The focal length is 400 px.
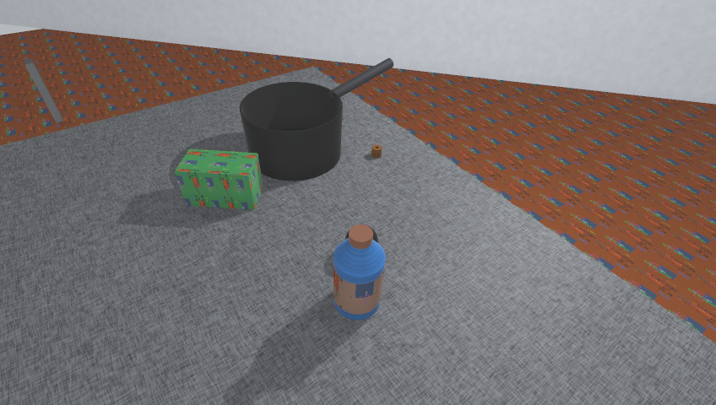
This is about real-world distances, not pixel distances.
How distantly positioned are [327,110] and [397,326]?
0.503m

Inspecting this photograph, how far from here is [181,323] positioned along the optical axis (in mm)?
548

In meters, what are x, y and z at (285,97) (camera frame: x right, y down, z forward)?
(-0.158, -0.231, 0.870)

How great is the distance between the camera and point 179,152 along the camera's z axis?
0.843m

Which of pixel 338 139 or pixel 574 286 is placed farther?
pixel 338 139

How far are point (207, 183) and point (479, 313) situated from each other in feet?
1.605

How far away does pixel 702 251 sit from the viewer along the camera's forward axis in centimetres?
196.5

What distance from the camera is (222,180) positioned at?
2.220ft

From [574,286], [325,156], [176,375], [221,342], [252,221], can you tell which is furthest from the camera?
[325,156]

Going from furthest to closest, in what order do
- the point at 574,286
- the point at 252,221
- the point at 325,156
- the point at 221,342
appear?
the point at 325,156, the point at 252,221, the point at 574,286, the point at 221,342

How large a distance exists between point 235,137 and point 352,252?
524 millimetres

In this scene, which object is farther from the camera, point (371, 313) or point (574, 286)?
point (574, 286)

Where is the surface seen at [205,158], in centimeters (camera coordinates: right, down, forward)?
(-26.8, -7.8, 69.9)

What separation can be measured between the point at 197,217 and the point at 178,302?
0.580 feet

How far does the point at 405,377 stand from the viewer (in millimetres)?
504

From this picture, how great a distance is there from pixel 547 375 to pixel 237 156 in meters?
0.585

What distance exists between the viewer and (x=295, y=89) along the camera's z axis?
861 millimetres

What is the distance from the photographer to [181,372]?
0.499 m

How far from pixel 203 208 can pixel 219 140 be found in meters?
0.223

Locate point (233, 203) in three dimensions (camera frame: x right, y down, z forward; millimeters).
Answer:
(-224, 2, 713)

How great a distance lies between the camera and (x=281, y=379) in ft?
1.631

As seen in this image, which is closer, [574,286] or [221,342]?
[221,342]

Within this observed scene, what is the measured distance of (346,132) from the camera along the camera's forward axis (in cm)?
92.6
